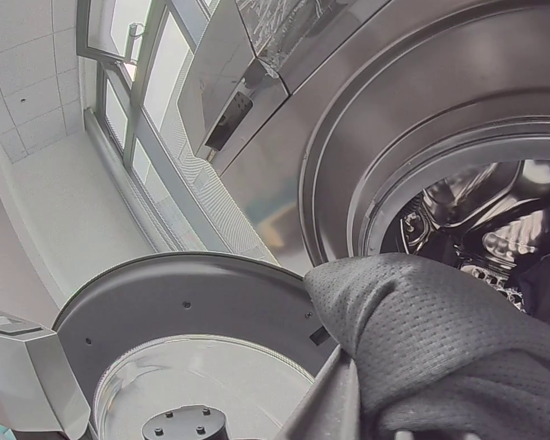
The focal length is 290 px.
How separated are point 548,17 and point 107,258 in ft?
12.86

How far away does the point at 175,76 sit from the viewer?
1868mm

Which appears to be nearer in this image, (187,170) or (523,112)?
(523,112)

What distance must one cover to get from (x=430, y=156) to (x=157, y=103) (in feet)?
8.38

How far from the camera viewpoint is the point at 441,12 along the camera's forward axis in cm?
11.0

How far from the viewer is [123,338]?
30.9cm

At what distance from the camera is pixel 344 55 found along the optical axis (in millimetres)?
166

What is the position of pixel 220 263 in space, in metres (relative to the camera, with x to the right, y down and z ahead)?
(-0.058, 0.046, 0.320)

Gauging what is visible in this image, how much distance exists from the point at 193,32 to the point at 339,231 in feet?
4.82

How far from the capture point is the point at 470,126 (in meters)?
0.14

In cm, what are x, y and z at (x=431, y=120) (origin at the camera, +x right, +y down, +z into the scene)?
(9.5, -6.2, 15.6)

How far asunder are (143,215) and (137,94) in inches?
64.68

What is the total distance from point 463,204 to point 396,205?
0.35 m

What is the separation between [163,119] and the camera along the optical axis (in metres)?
2.36

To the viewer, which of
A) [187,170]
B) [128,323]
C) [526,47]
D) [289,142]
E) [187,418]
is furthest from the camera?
[187,170]

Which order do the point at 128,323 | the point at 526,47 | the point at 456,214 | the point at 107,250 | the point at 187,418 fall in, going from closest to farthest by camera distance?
the point at 526,47, the point at 187,418, the point at 128,323, the point at 456,214, the point at 107,250

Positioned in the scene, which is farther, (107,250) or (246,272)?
(107,250)

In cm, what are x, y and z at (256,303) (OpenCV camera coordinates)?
(-2.1, 8.7, 31.1)

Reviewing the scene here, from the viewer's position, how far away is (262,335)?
12.34 inches

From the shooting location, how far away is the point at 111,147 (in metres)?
3.57

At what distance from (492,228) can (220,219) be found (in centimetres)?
229.0

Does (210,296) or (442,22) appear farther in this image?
(210,296)

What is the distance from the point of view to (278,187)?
0.31 m
